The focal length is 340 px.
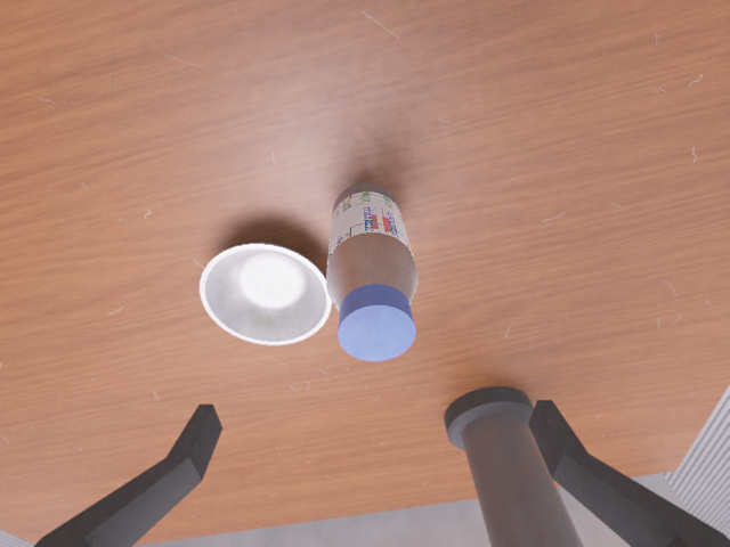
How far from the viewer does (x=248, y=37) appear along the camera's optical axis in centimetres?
16.5

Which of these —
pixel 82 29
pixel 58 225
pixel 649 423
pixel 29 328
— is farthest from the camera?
pixel 649 423

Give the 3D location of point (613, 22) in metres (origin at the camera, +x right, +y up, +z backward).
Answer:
(0.121, 0.123, -0.167)

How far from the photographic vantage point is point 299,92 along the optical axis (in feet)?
0.588

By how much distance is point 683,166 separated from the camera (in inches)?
8.26

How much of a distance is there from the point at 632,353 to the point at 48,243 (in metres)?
0.466

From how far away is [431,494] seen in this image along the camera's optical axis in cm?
45.6

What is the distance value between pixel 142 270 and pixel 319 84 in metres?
0.174

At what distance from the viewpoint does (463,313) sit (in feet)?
0.895

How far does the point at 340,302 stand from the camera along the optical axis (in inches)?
5.62

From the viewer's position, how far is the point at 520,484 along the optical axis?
10.50 inches

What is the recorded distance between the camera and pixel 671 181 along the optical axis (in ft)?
0.706

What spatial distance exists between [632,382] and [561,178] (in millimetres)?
247

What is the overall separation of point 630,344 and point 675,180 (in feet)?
0.504

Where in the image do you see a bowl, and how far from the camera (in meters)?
(265, 293), 0.249 meters

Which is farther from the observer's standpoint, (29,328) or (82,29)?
(29,328)

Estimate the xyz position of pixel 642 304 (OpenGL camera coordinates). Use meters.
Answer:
(0.223, -0.025, -0.274)

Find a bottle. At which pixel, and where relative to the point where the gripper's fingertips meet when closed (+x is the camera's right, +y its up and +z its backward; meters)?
(371,274), offset (0.000, 0.044, -0.032)

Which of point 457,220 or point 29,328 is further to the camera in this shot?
point 29,328
